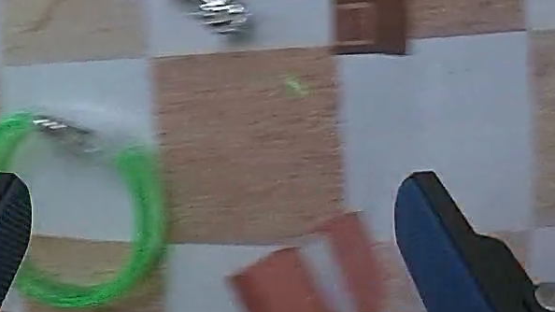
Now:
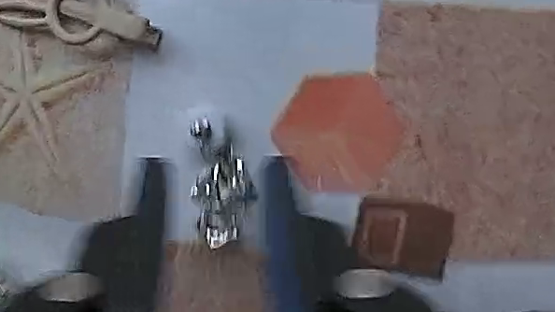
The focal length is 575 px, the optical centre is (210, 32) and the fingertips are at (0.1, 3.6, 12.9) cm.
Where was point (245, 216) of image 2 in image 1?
[243, 18]
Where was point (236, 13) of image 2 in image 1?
out of view
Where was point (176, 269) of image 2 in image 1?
[195, 79]
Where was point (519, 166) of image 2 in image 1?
out of view
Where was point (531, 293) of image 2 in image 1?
[486, 60]
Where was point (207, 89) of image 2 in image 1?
out of view
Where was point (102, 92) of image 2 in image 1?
out of view
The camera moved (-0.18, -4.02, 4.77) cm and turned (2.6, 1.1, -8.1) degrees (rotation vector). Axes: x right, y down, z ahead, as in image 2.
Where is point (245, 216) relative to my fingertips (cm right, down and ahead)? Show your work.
In image 1: (243, 18)
Lens distortion: small
Without the rotation = (243, 18) rotated by (-2.6, -1.1, 8.1) degrees = (232, 48)
Parallax in y = 48 - 216 = -168 px
Pixels from centre = 48 - 32 = 16 px
Depth = (focal length × move down - pixels from centre × move ahead) / parallax = (575 × (-4.02) - 16 × 4.77) / (-168) = (-2311.5 - 76.32) / (-168) = -2387.82 / (-168) = 14.2 cm
Right of the camera ≈ 0.9 cm
Down from the camera ≈ 4.7 cm
From the fingertips = (right, down, depth) - fingertips = (0.9, 4.7, 14.2) - (0.1, 3.6, 12.9) = (0.8, 1.1, 1.3) cm
Would closing now pinch that exact spot? maybe
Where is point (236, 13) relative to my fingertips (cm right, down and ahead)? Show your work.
In image 1: out of view, so can't triangulate
Estimated depth ≈ 15.2 cm
Right of the camera = (x - centre x) × depth / focal length = (236 - 210) × 15.2 / 575 = 0.7 cm
Down from the camera = (y - centre y) × depth / focal length = (13 - 32) × 15.2 / 575 = -0.5 cm
From the fingertips = (right, down, depth) - fingertips = (0.7, -0.5, 15.2) - (0.1, 3.6, 12.9) = (0.6, -4.1, 2.3) cm
Would closing now pinch that exact spot? no
